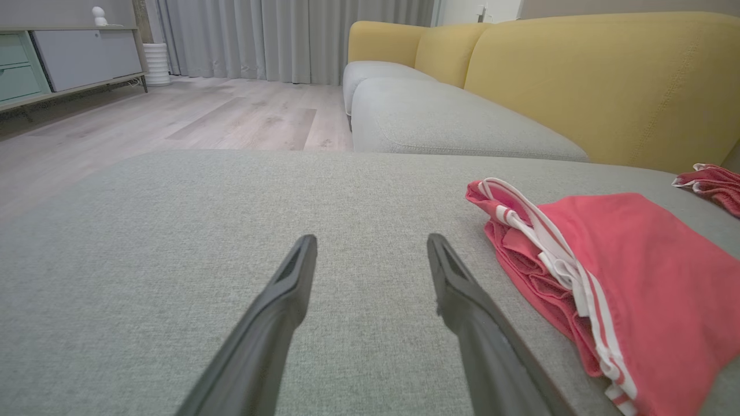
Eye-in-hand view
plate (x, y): plate not found
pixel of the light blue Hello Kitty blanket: not found
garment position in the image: column 647, row 271
